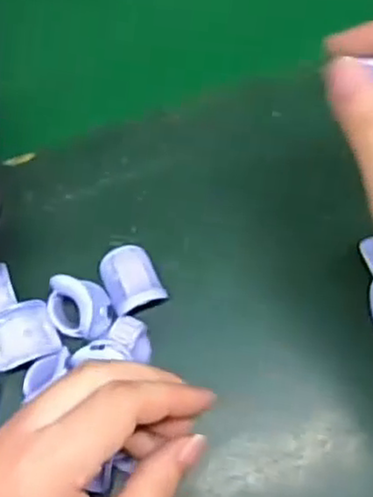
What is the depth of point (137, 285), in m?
0.37
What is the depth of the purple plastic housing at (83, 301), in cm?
38.2
